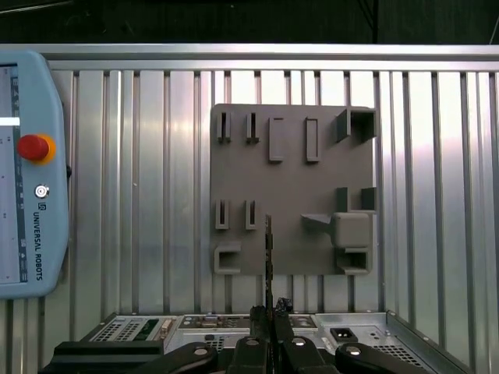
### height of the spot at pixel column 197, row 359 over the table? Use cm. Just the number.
29

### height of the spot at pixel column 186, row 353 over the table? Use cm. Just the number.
29

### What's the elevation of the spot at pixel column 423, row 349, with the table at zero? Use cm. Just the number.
9

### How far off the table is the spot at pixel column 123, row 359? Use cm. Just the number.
14

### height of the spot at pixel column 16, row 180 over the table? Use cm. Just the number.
3

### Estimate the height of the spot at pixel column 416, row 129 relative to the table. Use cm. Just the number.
0

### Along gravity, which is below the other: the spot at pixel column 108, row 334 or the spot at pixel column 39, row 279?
spot at pixel column 39, row 279

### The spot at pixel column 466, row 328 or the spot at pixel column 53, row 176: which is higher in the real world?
spot at pixel column 53, row 176

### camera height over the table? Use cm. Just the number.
40

